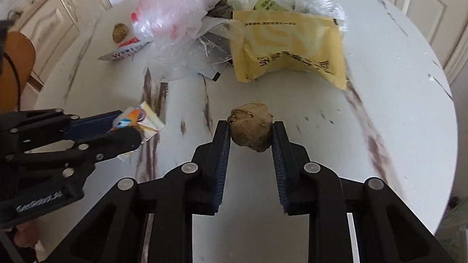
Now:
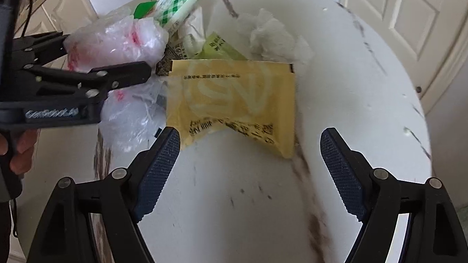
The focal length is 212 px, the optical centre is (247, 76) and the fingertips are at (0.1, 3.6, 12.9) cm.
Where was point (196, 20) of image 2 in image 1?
out of view
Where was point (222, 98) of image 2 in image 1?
[282, 40]
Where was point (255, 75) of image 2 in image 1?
[309, 24]
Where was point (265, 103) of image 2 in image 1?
[319, 46]
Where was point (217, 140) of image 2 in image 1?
[276, 77]
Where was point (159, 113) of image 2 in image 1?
[217, 55]
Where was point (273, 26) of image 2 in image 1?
out of view
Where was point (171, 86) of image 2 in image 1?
[234, 30]
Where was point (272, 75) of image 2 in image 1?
[322, 25]
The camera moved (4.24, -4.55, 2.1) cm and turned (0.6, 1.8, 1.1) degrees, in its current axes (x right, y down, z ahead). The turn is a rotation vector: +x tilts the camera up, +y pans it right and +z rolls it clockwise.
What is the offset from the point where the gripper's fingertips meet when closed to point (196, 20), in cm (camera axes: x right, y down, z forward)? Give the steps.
Same point in image 1: out of view, so can't triangulate
Depth by eye: about 23.0 cm
Right of the camera: about -5.8 cm
Down from the camera: about -6.4 cm
From the fingertips = (right, down, depth) - fingertips = (-5.8, -6.4, 23.0) - (0.1, 3.6, 12.9) = (-5.9, -10.0, 10.1) cm
Between the fingers? no
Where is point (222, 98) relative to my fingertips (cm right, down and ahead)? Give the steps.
Same point in image 1: (282, 40)
Lens distortion: small
Corrected for the turn = (282, 40) rotated by (-0.6, -1.8, -1.1) degrees = (274, 42)
Parallax in y = 42 - 98 = -56 px
Pixels from centre = 42 - 76 = -34 px
Depth = (focal length * move down - pixels from centre * move ahead) / parallax = (212 * (-4.55) - (-34) * 2.1) / (-56) = (-964.6 - (-71.4)) / (-56) = -893.2 / (-56) = 16.0 cm
Right of the camera = (x - centre x) * depth / focal length = (222 - 247) * 16.0 / 212 = -1.9 cm
Down from the camera = (y - centre y) * depth / focal length = (98 - 76) * 16.0 / 212 = 1.7 cm
From the fingertips = (right, down, depth) - fingertips = (-1.9, 1.7, 16.0) - (0.1, 3.6, 12.9) = (-2.0, -1.9, 3.1) cm
Between the fingers? no
